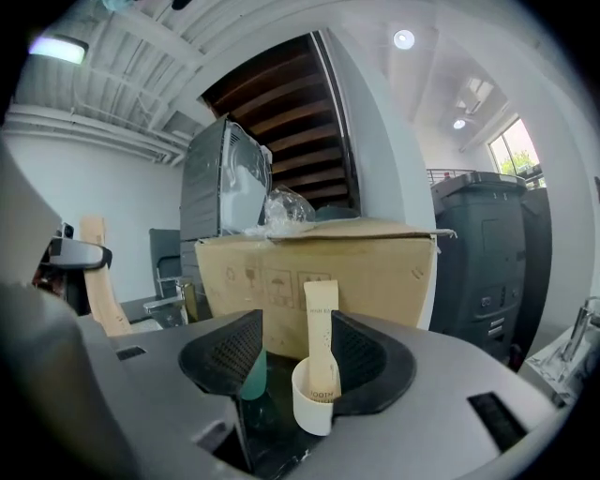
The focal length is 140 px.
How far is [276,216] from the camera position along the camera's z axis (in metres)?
0.391

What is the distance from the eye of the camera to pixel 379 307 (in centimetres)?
17.1

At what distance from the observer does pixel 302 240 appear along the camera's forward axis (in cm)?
19.6

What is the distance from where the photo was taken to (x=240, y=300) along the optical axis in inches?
11.09

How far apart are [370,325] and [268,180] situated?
1210mm

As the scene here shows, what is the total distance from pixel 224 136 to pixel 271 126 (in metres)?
0.868

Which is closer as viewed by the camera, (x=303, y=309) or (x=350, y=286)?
(x=350, y=286)

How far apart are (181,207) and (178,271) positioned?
141.7 cm

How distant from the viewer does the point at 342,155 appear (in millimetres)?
1449

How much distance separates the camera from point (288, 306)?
0.227 m

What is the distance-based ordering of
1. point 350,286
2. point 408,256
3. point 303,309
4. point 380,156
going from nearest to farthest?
point 408,256
point 350,286
point 303,309
point 380,156

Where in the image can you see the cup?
(312, 405)

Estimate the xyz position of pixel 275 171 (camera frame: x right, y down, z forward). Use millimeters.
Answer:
(-329, -937, 1802)

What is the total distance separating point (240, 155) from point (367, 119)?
792 millimetres

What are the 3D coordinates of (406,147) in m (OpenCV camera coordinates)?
(0.333, -0.288, 0.333)

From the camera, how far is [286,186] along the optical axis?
1.986 meters

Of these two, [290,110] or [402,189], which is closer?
[402,189]

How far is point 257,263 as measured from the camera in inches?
9.36
